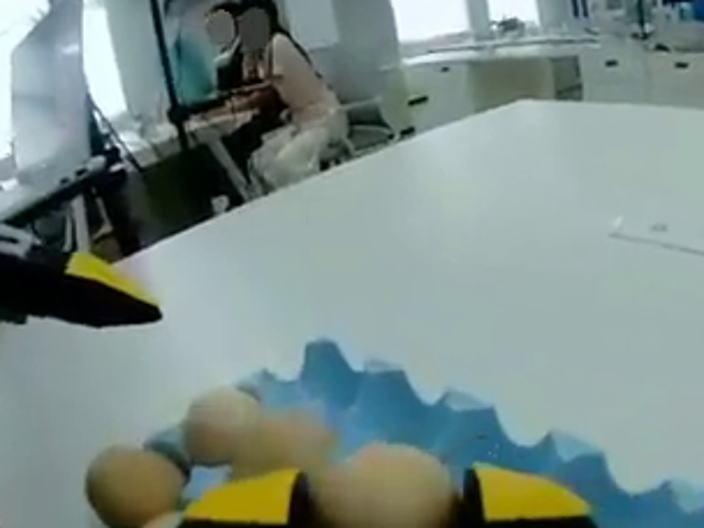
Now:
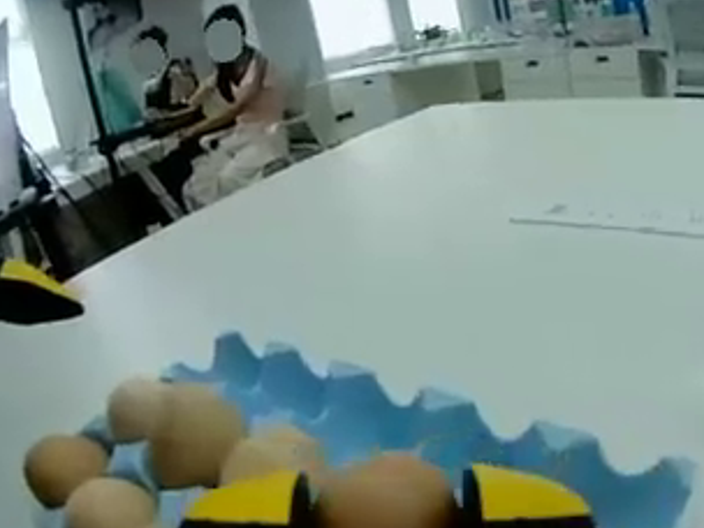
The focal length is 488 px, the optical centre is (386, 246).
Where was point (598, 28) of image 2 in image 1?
[676, 33]
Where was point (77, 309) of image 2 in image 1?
[152, 313]
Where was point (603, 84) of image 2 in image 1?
[681, 92]
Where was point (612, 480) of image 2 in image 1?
out of view
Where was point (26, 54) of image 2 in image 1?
[99, 19]
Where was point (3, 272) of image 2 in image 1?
[69, 268]
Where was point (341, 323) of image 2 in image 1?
[436, 334]
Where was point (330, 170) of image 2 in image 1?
[414, 160]
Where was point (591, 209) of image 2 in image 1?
[691, 232]
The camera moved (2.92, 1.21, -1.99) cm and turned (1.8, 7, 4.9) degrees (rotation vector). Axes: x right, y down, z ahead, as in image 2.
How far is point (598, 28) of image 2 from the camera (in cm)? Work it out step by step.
Match in image 1: (676, 33)
Lens distortion: too large to triangulate
Estimated depth: about 240.5 cm
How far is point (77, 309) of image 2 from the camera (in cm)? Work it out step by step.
Match in image 1: (152, 313)
Lens distortion: too large to triangulate
Estimated depth: about 20.4 cm
